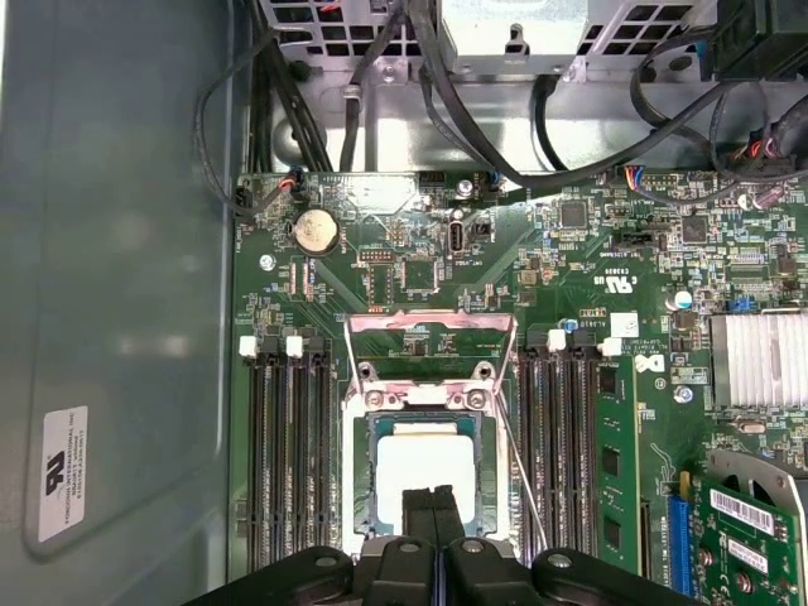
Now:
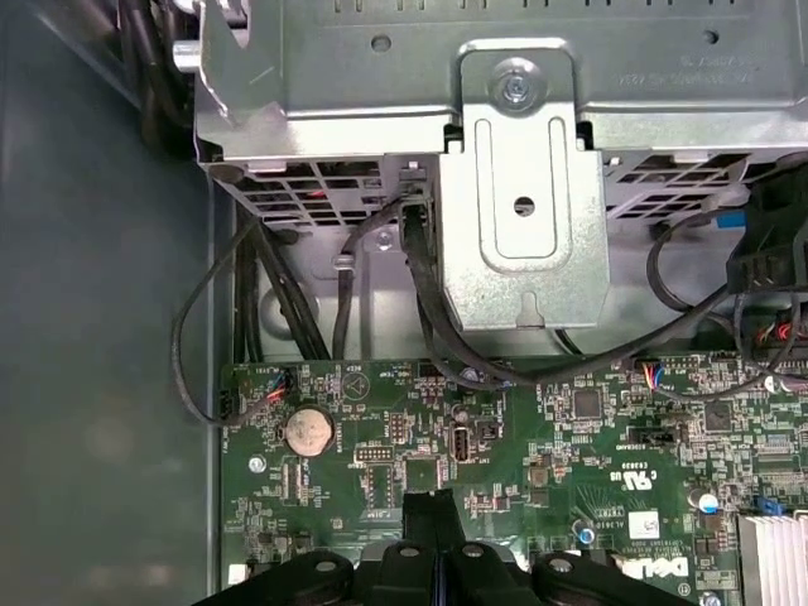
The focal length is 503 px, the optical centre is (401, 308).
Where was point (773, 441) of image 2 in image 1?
[745, 252]
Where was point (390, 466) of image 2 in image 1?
[390, 266]
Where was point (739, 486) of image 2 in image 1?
[712, 292]
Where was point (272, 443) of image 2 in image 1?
[281, 245]
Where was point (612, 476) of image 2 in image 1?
[596, 280]
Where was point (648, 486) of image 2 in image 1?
[629, 290]
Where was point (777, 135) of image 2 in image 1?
out of view
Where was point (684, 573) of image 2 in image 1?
[661, 369]
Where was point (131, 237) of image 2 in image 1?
out of view
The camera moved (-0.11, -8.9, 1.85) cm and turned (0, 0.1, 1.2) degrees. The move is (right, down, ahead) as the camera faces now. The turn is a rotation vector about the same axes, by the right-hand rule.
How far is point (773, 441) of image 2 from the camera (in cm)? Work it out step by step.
Same point in image 1: (745, 252)
Lens distortion: small
With the camera's turn undone = (745, 252) rotated by (0, -0.1, -1.2) degrees = (742, 245)
Parallax in y = 245 − 441 = -196 px
Pixels from centre = 245 − 308 = -63 px
Depth = (focal length × move down − pixels from centre × move ahead) / parallax = (503 × (-8.9) − (-63) × 1.85) / (-196) = (-4476.7 − (-116.55)) / (-196) = -4360.15 / (-196) = 22.2 cm
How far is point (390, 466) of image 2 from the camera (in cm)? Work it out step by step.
Same point in image 1: (390, 266)
Lens distortion: small
With the camera's turn undone = (390, 266) rotated by (0, -0.1, -1.2) degrees = (388, 266)
Parallax in y = 266 − 466 = -200 px
Pixels from centre = 266 − 308 = -42 px
Depth = (focal length × move down − pixels from centre × move ahead) / parallax = (503 × (-8.9) − (-42) × 1.85) / (-200) = (-4476.7 − (-77.7)) / (-200) = -4399 / (-200) = 22.0 cm
